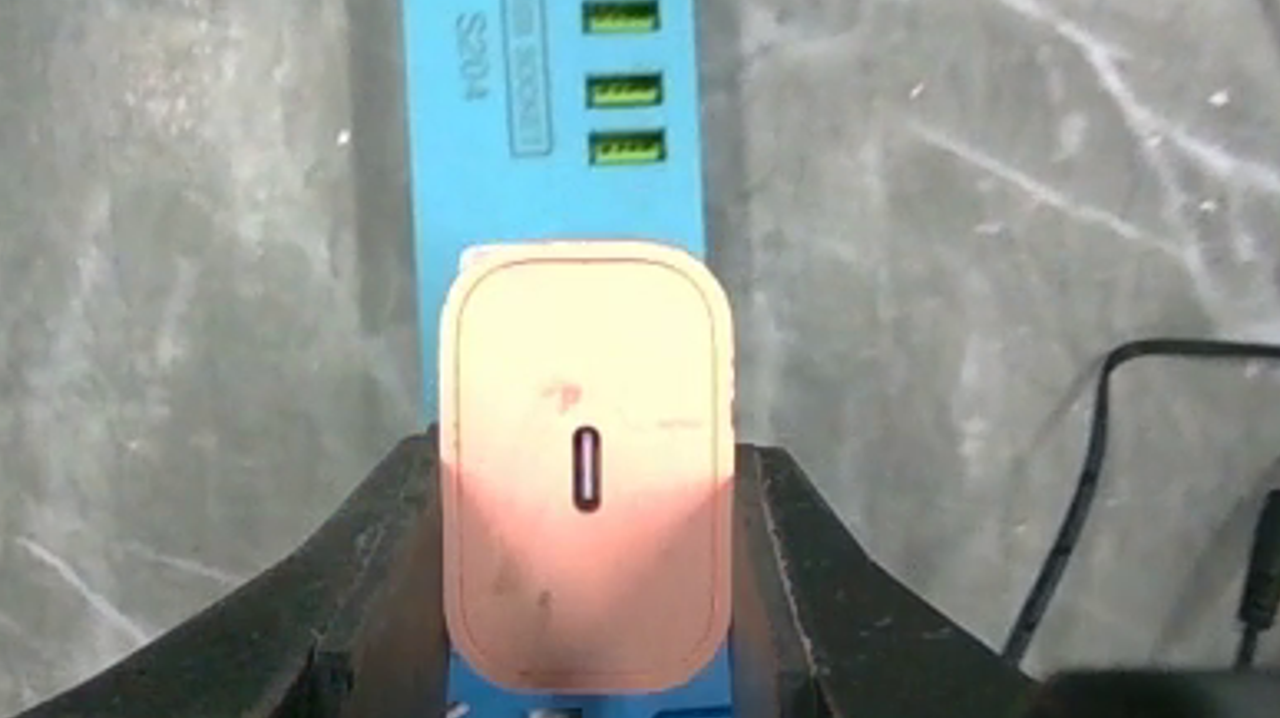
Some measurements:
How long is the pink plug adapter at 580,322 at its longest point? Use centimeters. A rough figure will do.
4

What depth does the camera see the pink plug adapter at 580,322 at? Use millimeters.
134

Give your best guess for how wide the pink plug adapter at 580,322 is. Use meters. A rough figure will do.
0.03

